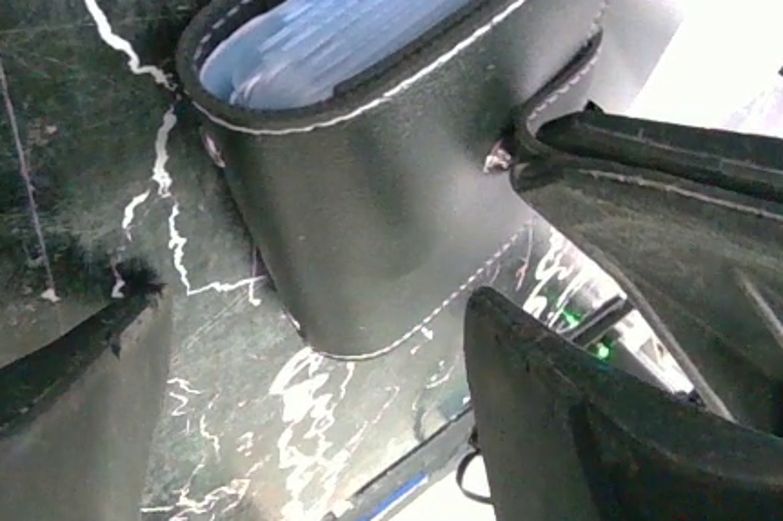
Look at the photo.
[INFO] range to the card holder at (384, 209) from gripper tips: 2.7 centimeters
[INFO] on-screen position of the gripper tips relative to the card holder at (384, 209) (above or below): below
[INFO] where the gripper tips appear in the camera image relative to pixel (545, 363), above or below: above
